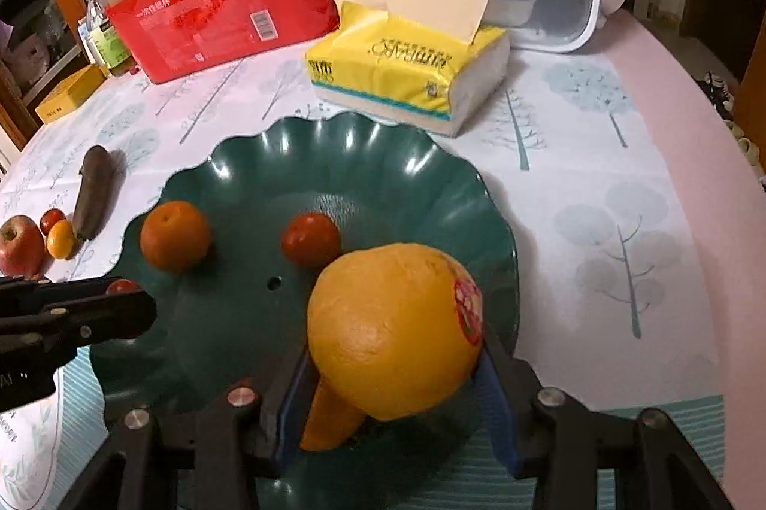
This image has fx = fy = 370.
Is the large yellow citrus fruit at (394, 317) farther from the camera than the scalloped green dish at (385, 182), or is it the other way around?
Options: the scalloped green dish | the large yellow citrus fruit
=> the scalloped green dish
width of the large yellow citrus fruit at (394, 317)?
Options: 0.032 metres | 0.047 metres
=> 0.047 metres
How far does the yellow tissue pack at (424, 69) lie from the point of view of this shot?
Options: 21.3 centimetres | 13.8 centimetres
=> 21.3 centimetres
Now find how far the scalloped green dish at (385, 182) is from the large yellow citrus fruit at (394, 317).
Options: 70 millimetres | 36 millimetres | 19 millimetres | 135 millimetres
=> 135 millimetres
